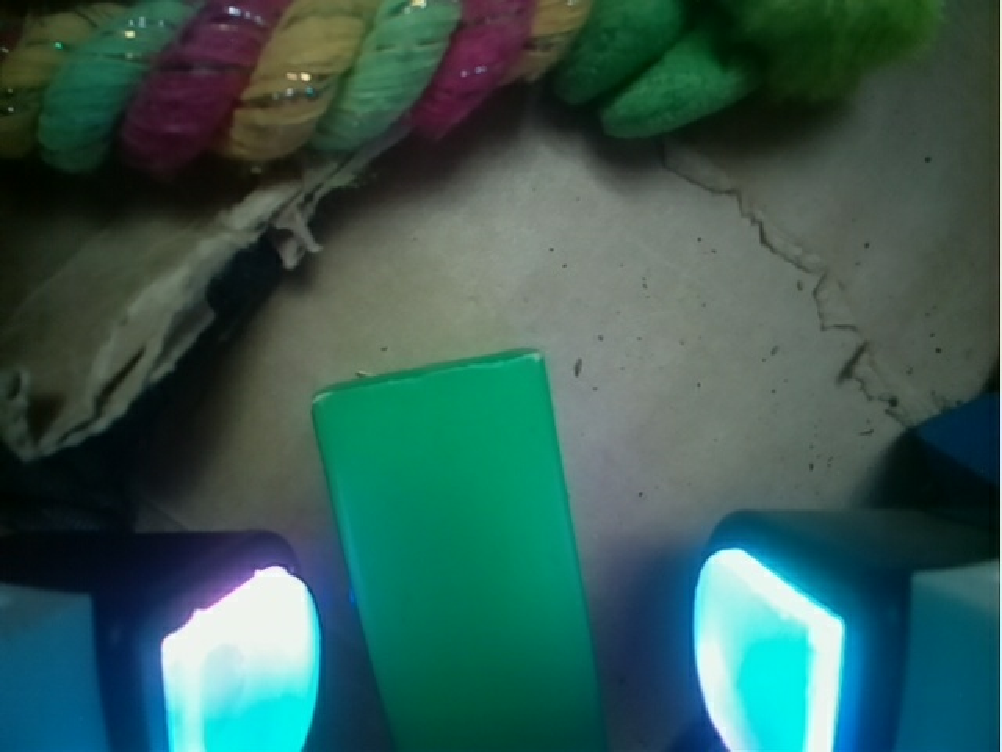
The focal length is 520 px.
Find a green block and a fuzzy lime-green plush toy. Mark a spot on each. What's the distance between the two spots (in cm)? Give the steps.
Green block: at (443, 469), depth: about 8.9 cm
Fuzzy lime-green plush toy: at (666, 61), depth: about 8.3 cm
Gap in the image plane: about 7.8 cm
Depth gap = 8.9 - 8.3 = 0.6 cm
Distance = sqrt(gap in the image plane^2 + depth gap^2) = sqrt(7.8^2 + 0.6^2) = 7.8 cm
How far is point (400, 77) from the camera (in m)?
0.07
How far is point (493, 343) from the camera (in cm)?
10.6
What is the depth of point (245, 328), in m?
0.10
